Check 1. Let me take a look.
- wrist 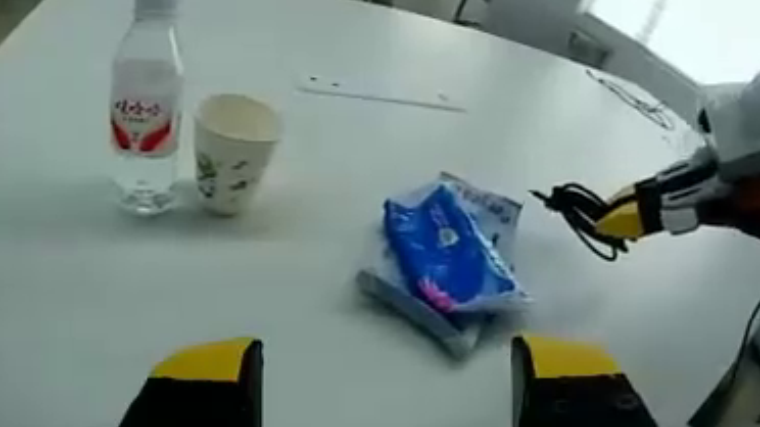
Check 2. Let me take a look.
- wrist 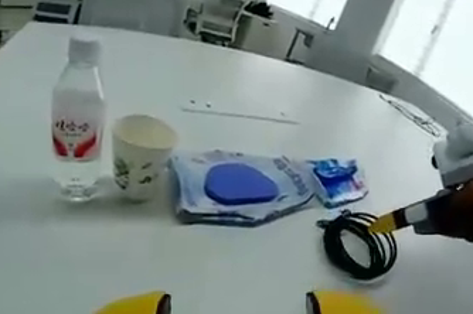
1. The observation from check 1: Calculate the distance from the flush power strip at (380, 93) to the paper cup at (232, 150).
The distance is about 0.380 m.
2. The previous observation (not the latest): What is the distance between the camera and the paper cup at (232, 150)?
0.299 m or so.
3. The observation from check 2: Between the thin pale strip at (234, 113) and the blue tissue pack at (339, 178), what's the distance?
Around 0.255 m, point to point.
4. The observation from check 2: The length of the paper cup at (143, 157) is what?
It measures roughly 0.096 m.
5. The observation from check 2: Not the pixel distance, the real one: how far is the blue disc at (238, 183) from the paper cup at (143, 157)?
The distance is about 0.150 m.
